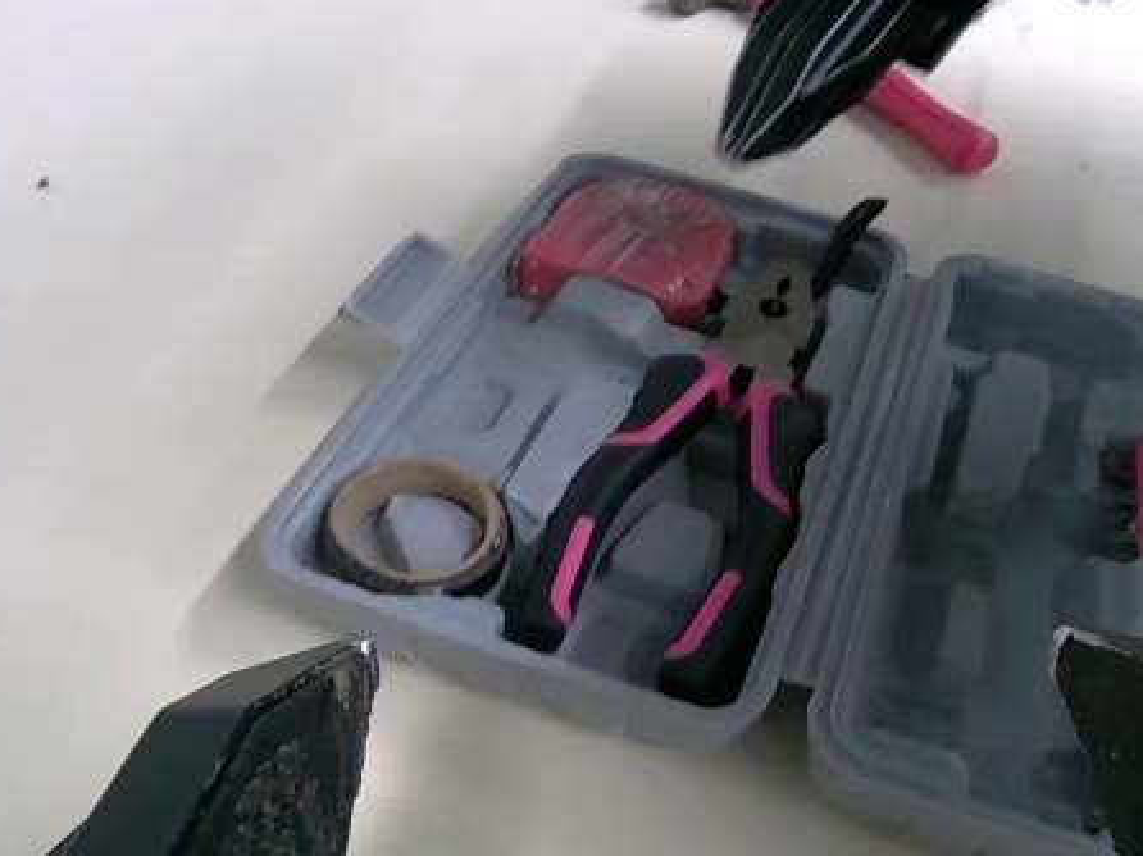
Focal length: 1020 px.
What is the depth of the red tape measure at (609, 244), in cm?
31.3
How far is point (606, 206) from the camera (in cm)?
32.0
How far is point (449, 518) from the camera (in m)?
0.241
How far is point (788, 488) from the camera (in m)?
0.249
